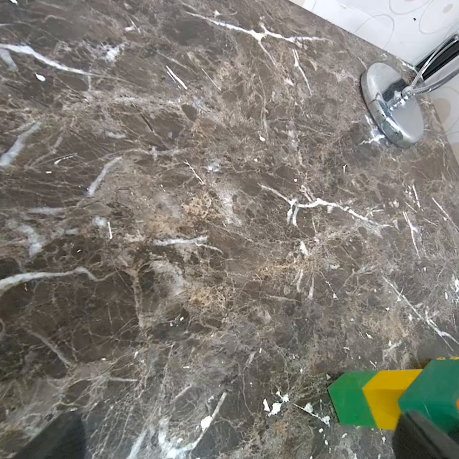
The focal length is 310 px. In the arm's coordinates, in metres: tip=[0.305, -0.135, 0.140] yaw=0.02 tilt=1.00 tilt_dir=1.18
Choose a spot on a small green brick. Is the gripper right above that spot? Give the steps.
Small green brick: pixel (345, 391)
Spot straight below the gripper: (129, 414)
Offset right in the image ≈ 0.177 m
Offset up in the image ≈ 0.012 m
Image right, in the arm's axes = (cos(yaw), sin(yaw)) = (cos(0.02), sin(0.02)) = (1.000, 0.020)
Image up, in the arm's axes = (-sin(yaw), cos(yaw)) = (-0.020, 1.000)
Move = offset right · image right + offset up · image up = 0.177 · (1.000, 0.020) + 0.012 · (-0.020, 1.000) = (0.177, 0.016) m
New position = tip + move = (0.305, -0.135) + (0.177, 0.016) = (0.482, -0.119) m
Distance to move = √(0.177² + 0.016²) = 0.178 m
Lined up (within 0.02 m)? 0.178 ≥ 0.02, so no
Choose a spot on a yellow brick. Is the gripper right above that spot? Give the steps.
Yellow brick: pixel (382, 391)
Spot straight below the gripper: (129, 414)
Offset right in the image ≈ 0.175 m
Offset up in the image ≈ 0.012 m
Image right, in the arm's axes = (cos(yaw), sin(yaw)) = (cos(0.02), sin(0.02)) = (1.000, 0.020)
Image up, in the arm's axes = (-sin(yaw), cos(yaw)) = (-0.020, 1.000)
Move = offset right · image right + offset up · image up = 0.175 · (1.000, 0.020) + 0.012 · (-0.020, 1.000) = (0.175, 0.015) m
New position = tip + move = (0.305, -0.135) + (0.175, 0.015) = (0.480, -0.120) m
Distance to move = √(0.175² + 0.015²) = 0.176 m
Lined up (within 0.02 m)? 0.176 ≥ 0.02, so no
